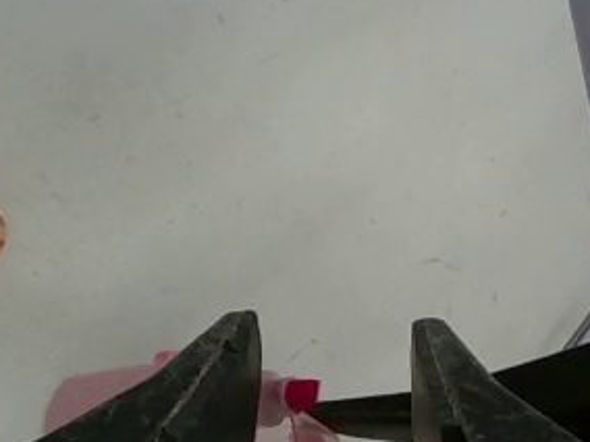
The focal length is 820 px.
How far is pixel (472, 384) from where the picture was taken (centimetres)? Roughly 10.4 centimetres.
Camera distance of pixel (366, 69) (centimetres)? Roughly 42.5 centimetres.
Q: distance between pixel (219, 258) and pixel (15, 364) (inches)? Roughly 3.9 inches.
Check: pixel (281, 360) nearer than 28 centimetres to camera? No.
